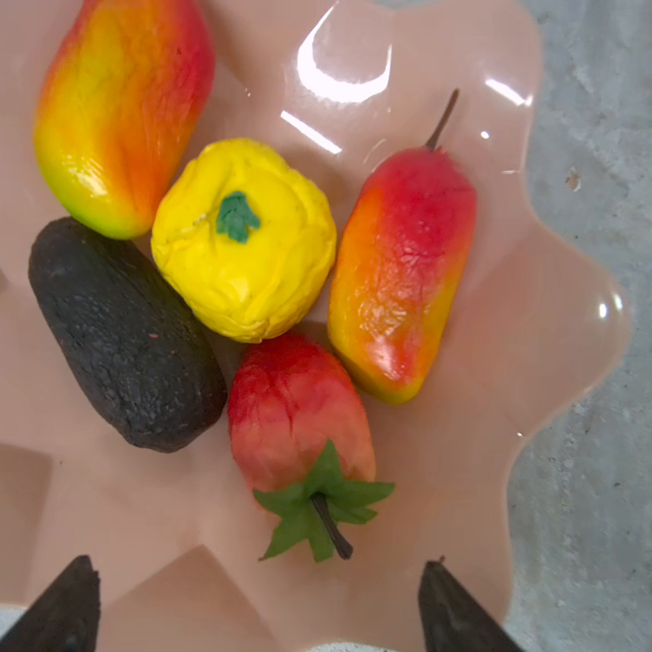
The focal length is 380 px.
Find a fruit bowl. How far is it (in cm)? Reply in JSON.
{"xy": [232, 611], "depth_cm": 14.9}
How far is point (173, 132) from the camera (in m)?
0.128
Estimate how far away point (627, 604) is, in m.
0.179
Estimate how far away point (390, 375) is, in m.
0.134
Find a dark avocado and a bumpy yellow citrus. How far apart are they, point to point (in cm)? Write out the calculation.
Dark avocado: pixel (126, 327), depth ≈ 13.0 cm
Bumpy yellow citrus: pixel (243, 233), depth ≈ 11.3 cm
Difference across the image ≈ 4.8 cm
Depth difference = 13.0 − 11.3 = 1.7 cm
Straight-line distance = √(difference across the image² + depth difference²) = √(4.8² + 1.7²) = 5.1 cm
